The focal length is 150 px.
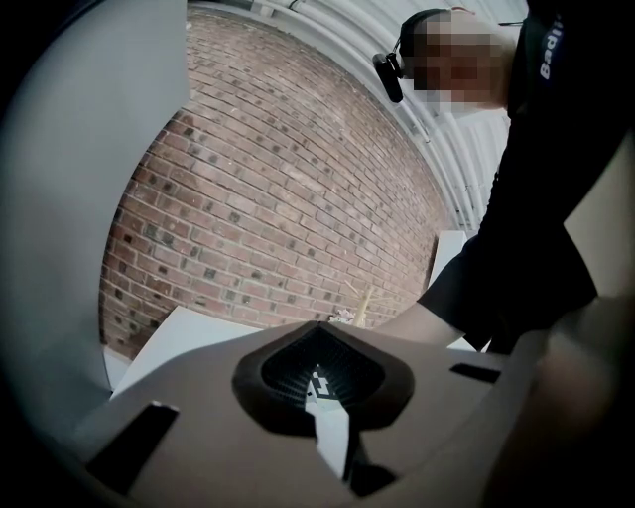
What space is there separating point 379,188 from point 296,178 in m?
0.583

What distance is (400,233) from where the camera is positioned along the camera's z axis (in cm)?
105.8

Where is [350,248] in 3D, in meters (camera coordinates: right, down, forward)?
(0.182, -0.015, 0.822)

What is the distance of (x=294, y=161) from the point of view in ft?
2.043

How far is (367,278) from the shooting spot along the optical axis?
910 mm

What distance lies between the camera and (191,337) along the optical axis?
335 mm

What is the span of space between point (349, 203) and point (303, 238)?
338 mm

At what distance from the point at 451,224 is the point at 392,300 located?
1.816m

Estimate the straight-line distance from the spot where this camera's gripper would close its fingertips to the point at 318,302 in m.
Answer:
0.670

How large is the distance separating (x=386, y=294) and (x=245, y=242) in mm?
989

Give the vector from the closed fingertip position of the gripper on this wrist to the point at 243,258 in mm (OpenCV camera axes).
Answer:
(-303, -25, 448)

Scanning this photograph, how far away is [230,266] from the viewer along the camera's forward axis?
1.757 feet

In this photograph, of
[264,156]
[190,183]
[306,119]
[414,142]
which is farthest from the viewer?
[414,142]

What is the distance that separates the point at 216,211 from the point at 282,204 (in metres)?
0.265

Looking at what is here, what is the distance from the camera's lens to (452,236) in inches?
48.53

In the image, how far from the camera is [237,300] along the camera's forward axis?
0.554m

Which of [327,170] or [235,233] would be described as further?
[327,170]

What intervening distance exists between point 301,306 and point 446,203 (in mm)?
2326

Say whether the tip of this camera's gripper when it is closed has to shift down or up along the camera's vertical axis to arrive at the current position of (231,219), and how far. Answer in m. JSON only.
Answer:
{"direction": "up", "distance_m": 0.175}

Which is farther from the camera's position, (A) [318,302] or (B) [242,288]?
(A) [318,302]

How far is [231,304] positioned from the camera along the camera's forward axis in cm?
54.4

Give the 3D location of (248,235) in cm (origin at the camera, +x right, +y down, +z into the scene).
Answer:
(-27.5, -6.2, 56.1)

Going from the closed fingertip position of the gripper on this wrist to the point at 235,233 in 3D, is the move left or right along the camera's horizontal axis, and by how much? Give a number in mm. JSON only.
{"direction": "left", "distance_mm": 327}

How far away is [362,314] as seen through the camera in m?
0.397

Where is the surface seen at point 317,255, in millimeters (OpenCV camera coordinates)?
(0, 20, 721)

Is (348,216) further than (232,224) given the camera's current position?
Yes

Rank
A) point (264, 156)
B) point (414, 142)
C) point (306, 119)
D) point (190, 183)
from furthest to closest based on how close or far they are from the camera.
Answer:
point (414, 142) > point (306, 119) > point (264, 156) > point (190, 183)
